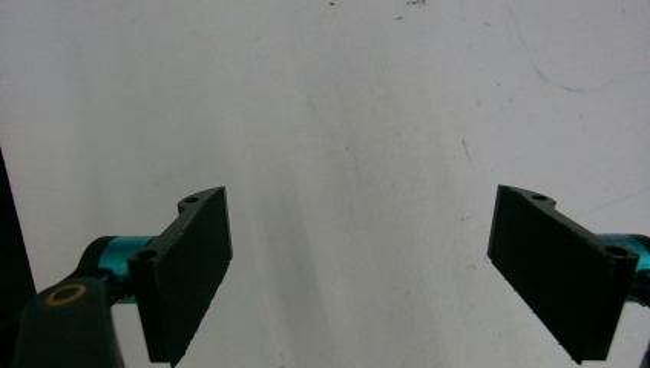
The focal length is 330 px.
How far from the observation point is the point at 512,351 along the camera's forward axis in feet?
0.61

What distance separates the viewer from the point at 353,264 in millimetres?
181

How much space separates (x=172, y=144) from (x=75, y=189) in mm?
52

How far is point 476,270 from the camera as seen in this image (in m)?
0.19

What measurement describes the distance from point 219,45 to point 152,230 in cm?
10.7

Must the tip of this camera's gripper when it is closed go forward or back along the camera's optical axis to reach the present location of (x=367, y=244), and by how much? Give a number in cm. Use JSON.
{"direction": "forward", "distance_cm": 7.1}

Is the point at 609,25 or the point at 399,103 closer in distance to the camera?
the point at 399,103

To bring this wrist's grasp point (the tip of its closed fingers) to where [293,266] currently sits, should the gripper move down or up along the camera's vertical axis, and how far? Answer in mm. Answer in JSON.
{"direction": "down", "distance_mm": 37}

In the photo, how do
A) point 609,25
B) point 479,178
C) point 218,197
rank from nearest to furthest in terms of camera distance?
1. point 218,197
2. point 479,178
3. point 609,25

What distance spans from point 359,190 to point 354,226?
2.0 centimetres

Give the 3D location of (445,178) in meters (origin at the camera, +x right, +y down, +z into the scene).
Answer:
(0.071, -0.003, 0.194)

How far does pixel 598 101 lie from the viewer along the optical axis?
8.46 inches

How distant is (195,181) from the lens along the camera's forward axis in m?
0.18

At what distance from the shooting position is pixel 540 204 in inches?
3.33

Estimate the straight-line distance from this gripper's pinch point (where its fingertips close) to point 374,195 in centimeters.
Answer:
7.8

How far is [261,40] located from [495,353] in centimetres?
22.1

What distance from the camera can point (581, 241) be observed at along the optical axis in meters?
0.07

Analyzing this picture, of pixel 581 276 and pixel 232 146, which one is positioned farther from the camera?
pixel 232 146

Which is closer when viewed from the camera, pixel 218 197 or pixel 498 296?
pixel 218 197

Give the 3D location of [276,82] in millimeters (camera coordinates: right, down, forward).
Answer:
(-27, -57, 188)

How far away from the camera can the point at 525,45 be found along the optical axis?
0.697 feet

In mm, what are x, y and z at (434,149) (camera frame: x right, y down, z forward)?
(65, -20, 196)

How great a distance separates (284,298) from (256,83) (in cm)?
11.8

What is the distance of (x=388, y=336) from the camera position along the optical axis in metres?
0.18

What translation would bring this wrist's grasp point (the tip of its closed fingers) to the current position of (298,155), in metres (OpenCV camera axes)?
(-0.023, -0.022, 0.072)

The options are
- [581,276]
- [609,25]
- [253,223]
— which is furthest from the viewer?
[609,25]

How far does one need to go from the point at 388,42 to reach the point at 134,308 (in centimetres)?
20.1
